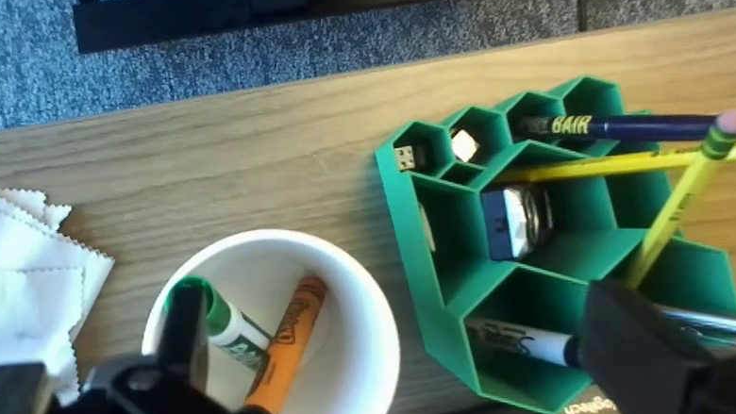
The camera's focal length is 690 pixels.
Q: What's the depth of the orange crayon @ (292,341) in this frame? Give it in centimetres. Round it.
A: That's 29 centimetres.
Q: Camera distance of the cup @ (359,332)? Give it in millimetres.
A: Maybe 283 millimetres.
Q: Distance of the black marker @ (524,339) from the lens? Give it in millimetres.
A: The depth is 294 millimetres.
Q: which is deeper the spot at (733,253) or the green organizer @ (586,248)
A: I think the spot at (733,253).
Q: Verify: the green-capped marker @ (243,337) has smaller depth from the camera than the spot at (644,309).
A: No.
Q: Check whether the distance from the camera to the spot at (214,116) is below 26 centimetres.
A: No.
